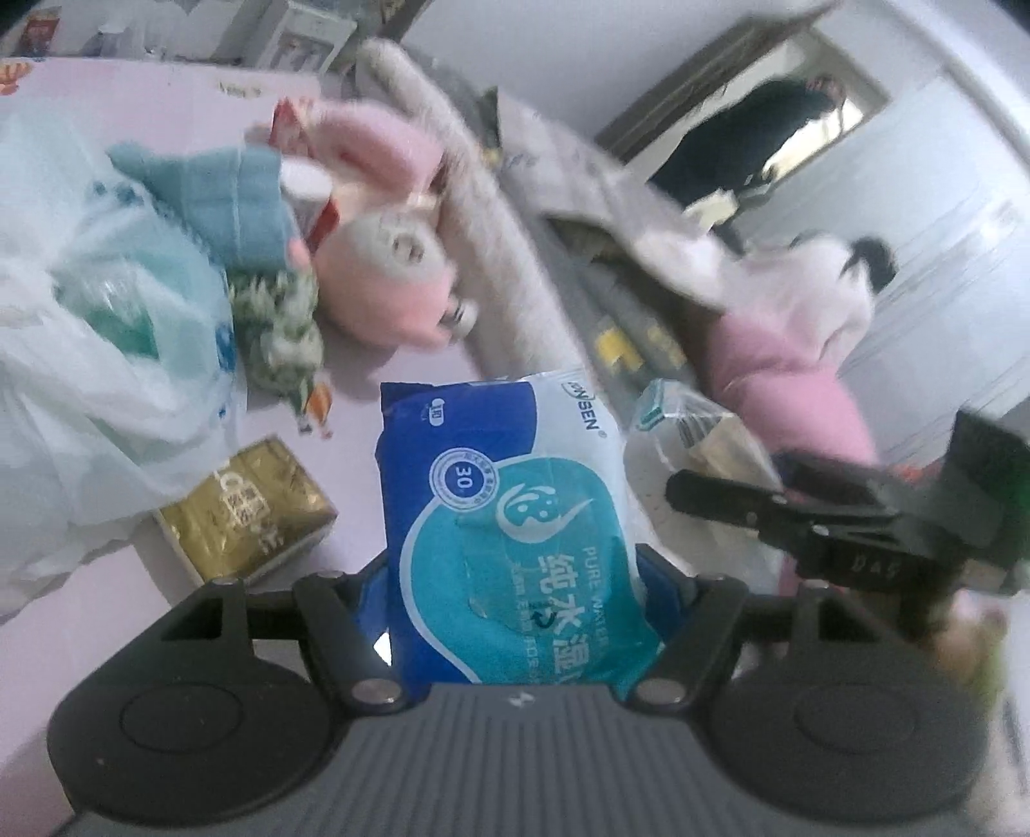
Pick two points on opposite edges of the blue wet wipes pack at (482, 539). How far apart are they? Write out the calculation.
Actual size ≈ 6.1 cm
Opposite edges: (387, 546), (625, 530)
Apparent size = √((625 - 387)² + (546 - 530)²) = 239 px
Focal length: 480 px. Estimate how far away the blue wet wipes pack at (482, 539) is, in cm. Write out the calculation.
Depth = focal length · actual size / apparent size = 480 · 6.1 / 239 = 12.3 cm
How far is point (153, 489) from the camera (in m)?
0.145
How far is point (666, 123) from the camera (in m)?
2.241
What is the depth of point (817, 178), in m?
1.971
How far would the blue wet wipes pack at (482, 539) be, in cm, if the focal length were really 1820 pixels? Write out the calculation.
Depth = focal length · actual size / apparent size = 1820 · 6.1 / 239 = 46.5 cm
